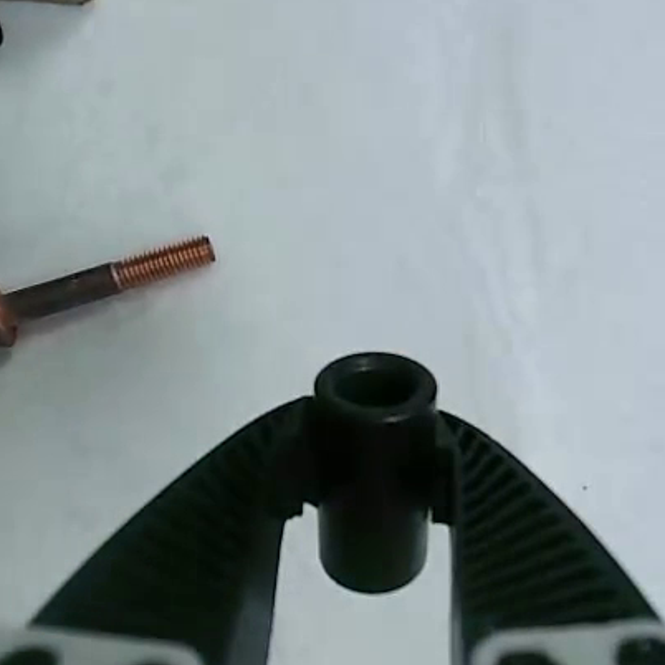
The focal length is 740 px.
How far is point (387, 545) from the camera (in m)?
0.13
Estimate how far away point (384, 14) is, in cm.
24.0
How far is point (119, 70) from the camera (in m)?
0.24
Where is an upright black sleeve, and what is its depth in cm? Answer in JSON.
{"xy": [377, 488], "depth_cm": 12.3}
